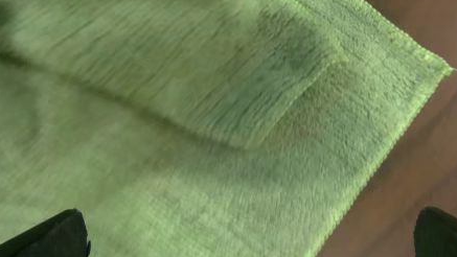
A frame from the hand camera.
the light green cloth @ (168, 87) L-R distance from jaws = left 1.4 in
Gripper-view vertical move to the light green cloth = up
the light green cloth along-axis offset from the jaw tips = 2.9 in
